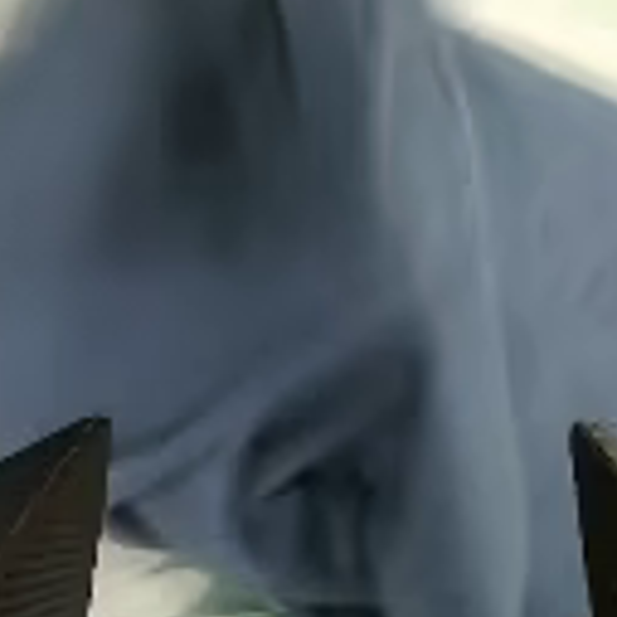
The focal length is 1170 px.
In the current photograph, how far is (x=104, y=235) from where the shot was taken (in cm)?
26.9

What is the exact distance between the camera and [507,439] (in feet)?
1.15

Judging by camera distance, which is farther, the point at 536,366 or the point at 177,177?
the point at 536,366

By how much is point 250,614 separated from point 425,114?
0.14 meters

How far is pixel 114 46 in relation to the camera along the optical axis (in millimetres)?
261

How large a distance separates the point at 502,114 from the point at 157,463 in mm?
137

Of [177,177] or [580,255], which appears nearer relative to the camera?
[177,177]

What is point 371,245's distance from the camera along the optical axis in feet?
1.02

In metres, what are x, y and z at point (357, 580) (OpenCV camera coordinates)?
(0.014, 0.077, 0.332)

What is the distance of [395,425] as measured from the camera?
32.7 centimetres

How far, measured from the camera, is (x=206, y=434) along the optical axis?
29.5 centimetres

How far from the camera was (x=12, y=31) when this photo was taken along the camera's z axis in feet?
0.82

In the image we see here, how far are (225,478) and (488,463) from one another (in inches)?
3.47

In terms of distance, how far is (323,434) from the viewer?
31.4 cm

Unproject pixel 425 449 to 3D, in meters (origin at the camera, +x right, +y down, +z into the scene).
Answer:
(0.033, 0.040, 0.334)

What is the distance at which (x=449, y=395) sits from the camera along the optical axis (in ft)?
1.10

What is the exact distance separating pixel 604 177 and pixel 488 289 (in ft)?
0.18

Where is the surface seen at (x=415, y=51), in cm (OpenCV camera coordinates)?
(2.8, -6.8, 30.7)

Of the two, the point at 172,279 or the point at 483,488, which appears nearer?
the point at 172,279

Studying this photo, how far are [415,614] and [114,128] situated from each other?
170 mm

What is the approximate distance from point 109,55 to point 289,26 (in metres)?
0.05
